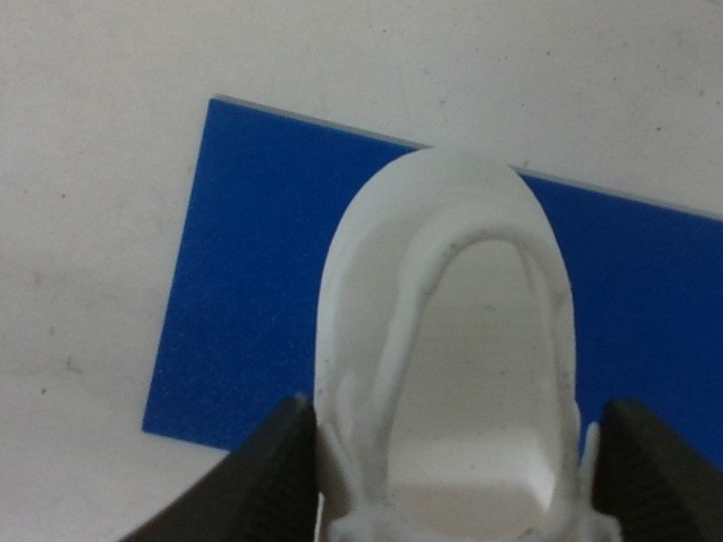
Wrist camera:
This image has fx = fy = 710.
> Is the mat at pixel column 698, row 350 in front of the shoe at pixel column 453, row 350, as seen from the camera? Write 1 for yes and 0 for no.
0
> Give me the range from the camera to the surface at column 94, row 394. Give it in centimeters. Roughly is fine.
21 centimeters
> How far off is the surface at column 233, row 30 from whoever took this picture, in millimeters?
198 millimeters
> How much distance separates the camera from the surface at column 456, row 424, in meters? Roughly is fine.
0.14 meters
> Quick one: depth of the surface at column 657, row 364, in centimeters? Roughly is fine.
20 centimeters
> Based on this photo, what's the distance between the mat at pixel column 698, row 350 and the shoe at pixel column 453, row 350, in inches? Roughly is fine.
4 inches
